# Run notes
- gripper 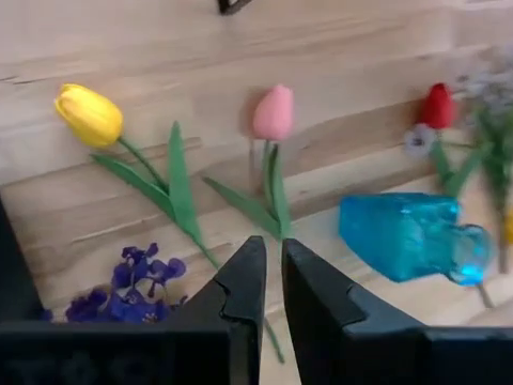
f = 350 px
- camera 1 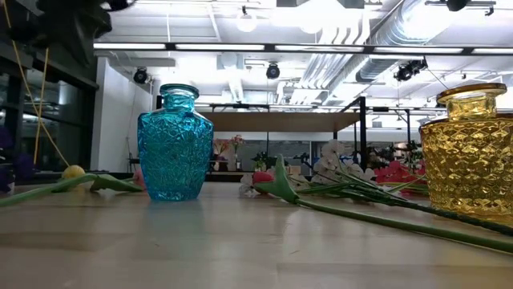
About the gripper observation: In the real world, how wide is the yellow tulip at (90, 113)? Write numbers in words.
three centimetres
